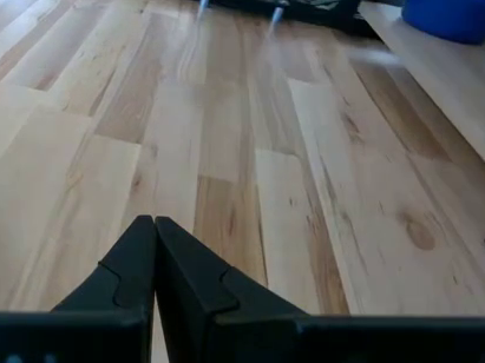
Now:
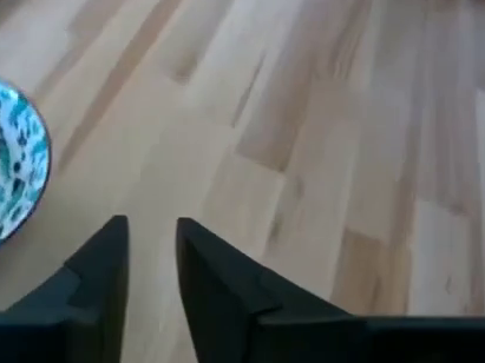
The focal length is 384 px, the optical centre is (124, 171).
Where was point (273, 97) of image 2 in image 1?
[125, 94]
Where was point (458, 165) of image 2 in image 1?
[283, 124]
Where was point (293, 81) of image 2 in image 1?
[141, 83]
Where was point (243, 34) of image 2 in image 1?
[96, 57]
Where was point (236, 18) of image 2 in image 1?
[89, 47]
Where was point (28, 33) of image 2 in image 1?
out of view
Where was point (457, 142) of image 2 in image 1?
[279, 110]
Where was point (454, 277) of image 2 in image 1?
[295, 198]
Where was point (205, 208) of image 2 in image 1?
[69, 174]
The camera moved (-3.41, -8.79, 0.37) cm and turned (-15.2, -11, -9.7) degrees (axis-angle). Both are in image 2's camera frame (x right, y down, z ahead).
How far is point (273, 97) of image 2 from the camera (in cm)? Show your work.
Same point in image 1: (125, 94)
Lens distortion: small
Corrected for the turn = (125, 94) rotated by (15.2, 11, 9.7) degrees = (228, -16)
Parallax in y = -16 - 97 = -113 px
Pixels from centre = -16 - 171 = -187 px
Depth = (focal length * move down - pixels from centre * move ahead) / parallax = (384 * (-8.79) - (-187) * 0.37) / (-113) = (-3375.36 - (-69.19)) / (-113) = -3306.17 / (-113) = 29.3 cm
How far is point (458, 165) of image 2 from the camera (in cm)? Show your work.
Same point in image 1: (283, 124)
Lens distortion: too large to triangulate
Depth ~ 27.4 cm
